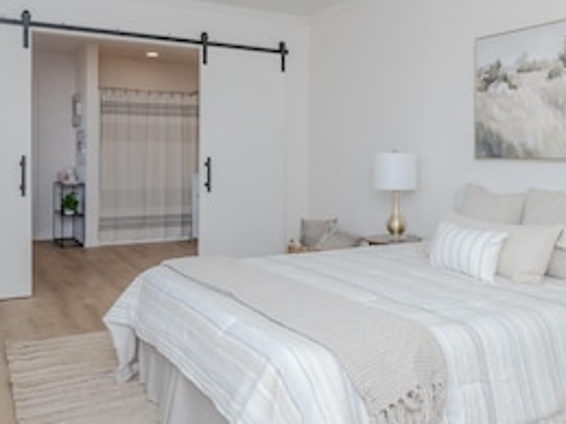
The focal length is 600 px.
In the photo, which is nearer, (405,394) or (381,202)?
(405,394)

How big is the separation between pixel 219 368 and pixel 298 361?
1.38 feet

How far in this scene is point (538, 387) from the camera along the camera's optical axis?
2159 mm

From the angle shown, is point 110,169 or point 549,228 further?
point 110,169

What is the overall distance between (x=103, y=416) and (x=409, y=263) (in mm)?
1681

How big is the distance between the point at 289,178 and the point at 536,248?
11.4 feet

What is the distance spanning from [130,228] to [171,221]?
0.55 meters

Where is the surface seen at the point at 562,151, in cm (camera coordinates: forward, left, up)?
(335, -161, 35)

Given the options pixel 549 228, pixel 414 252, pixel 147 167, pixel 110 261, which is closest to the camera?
pixel 549 228

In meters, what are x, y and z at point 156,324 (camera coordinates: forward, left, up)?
(2.72, 0.56, -0.49)

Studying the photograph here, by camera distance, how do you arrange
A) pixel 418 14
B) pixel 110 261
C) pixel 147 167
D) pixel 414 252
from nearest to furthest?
1. pixel 414 252
2. pixel 418 14
3. pixel 110 261
4. pixel 147 167

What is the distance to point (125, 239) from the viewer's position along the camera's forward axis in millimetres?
7811

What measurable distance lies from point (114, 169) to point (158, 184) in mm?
600

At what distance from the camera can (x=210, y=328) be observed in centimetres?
226

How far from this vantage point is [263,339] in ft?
6.46

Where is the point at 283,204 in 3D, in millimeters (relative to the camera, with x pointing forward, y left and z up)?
(5988, -10, 95)

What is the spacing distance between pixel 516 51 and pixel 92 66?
5225mm

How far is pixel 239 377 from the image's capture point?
2001 millimetres

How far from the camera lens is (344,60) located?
5365 mm

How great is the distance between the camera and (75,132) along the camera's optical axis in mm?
8064

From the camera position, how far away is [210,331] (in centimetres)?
225

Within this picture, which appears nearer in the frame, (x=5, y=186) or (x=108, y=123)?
(x=5, y=186)

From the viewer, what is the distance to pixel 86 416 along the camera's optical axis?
9.18 feet
